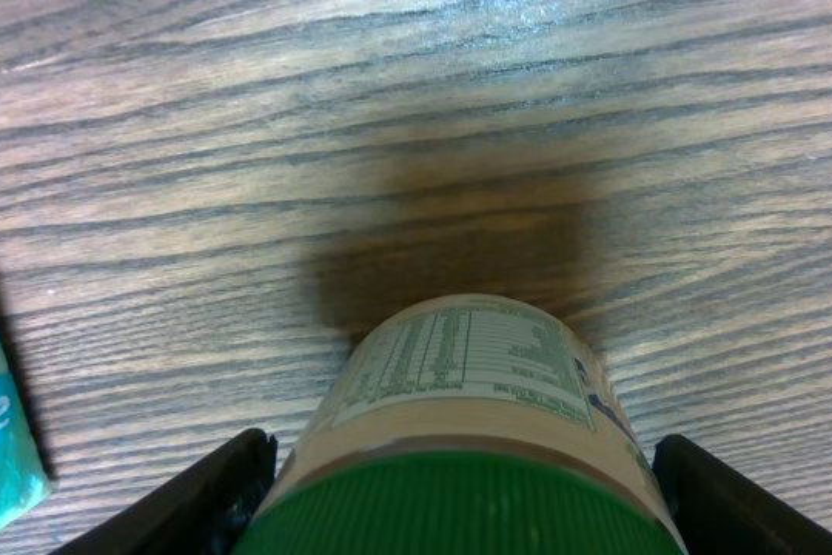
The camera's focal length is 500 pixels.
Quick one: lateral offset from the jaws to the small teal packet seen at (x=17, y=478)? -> 114 millimetres to the left.
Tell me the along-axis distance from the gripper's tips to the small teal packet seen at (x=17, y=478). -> 19 millimetres.
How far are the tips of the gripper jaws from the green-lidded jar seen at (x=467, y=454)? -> 36 millimetres.
